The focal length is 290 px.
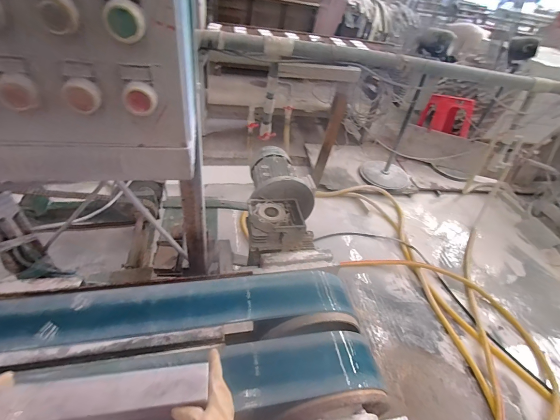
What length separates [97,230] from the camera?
61.44 inches

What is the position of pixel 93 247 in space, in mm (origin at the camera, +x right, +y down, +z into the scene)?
(-1005, 200, 1574)

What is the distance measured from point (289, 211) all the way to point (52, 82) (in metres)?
0.595

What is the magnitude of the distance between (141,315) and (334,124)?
1599 mm

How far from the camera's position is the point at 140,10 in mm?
244

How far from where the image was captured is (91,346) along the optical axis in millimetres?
560

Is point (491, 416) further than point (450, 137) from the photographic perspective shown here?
No

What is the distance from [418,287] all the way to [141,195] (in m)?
1.630

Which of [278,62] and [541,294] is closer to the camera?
[278,62]

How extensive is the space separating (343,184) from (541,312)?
1.496 m

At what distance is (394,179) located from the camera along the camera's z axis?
2411mm

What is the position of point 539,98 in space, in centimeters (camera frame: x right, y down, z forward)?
(178.7, -76.3, 200.6)

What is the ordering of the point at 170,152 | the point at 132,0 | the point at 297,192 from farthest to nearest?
1. the point at 297,192
2. the point at 170,152
3. the point at 132,0

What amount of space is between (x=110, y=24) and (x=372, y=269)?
1821mm

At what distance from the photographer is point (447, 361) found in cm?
140.6

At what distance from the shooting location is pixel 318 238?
2107 millimetres

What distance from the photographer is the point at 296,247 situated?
2.684ft

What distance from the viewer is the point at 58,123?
29.7 centimetres

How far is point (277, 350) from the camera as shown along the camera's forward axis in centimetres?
58.6

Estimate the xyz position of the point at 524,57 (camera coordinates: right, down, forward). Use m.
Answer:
(1.762, -1.100, 2.103)

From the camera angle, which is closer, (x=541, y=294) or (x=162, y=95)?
(x=162, y=95)

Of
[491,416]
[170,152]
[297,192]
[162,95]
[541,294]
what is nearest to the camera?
[162,95]

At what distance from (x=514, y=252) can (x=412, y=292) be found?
925mm
